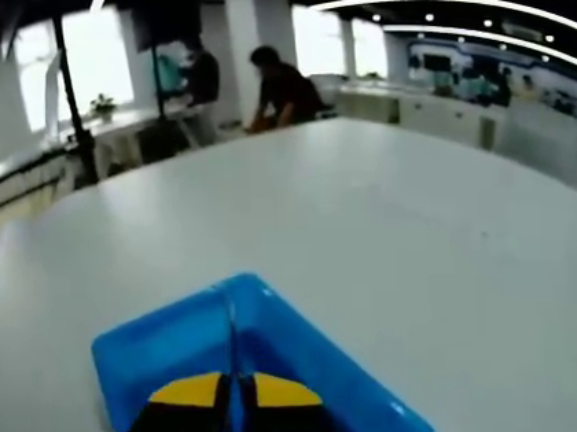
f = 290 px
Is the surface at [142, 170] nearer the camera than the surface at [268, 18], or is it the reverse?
The surface at [142, 170] and the surface at [268, 18] differ in depth, and the closer of them is the surface at [142, 170].
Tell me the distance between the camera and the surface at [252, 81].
The range from the camera to the surface at [252, 81] is 372.0 cm.
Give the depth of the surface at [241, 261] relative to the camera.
The surface at [241, 261] appears at a camera distance of 31.1 cm.
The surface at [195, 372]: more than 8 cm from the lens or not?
Yep
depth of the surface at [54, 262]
The distance between the camera and the surface at [54, 262] comes out to 30.4 cm.
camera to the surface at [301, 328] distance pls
From where the picture was taken, the surface at [301, 328] is about 16.5 cm away.
